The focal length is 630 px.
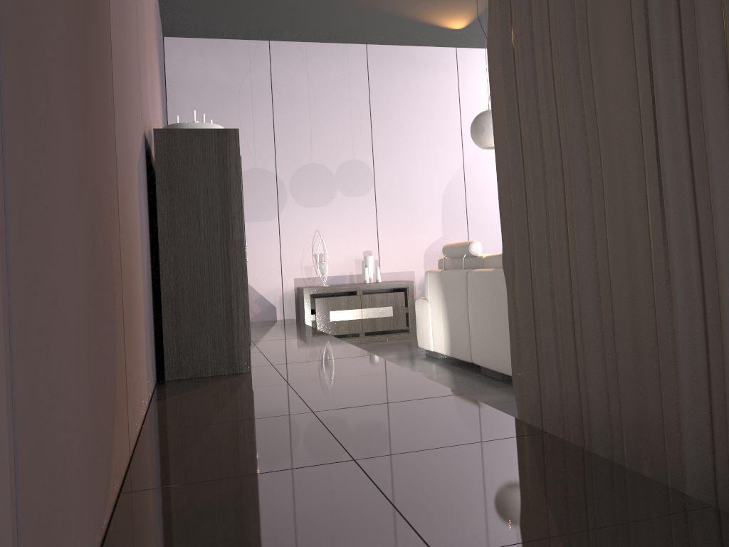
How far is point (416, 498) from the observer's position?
118 cm

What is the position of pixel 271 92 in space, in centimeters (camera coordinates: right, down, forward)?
(-92, -148, 624)

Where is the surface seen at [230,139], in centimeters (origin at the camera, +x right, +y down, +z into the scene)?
(-59, -45, 278)

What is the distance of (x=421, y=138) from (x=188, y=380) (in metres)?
4.51

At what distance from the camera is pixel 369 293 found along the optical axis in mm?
6062

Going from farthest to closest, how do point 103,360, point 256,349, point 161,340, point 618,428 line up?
point 256,349
point 161,340
point 618,428
point 103,360

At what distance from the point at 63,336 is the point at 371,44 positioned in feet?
20.0

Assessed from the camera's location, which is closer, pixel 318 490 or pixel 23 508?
pixel 23 508

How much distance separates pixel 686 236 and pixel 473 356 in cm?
279

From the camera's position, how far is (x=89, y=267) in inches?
43.1

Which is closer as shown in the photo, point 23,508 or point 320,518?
point 23,508

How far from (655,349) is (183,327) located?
192 centimetres

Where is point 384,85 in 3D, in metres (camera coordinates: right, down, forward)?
(0.21, -1.62, 6.53)

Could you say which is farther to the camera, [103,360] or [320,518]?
[103,360]

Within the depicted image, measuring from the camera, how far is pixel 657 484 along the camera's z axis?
3.87ft

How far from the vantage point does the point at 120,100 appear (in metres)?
1.77

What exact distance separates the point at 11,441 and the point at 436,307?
4.08 metres

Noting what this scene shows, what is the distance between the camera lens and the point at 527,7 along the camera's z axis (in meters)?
1.87

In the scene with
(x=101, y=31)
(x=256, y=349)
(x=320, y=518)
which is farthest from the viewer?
(x=256, y=349)

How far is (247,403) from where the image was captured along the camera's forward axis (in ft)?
6.93

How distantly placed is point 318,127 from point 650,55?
511 centimetres

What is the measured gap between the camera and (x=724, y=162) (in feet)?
3.99

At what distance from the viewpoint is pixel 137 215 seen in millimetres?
2122
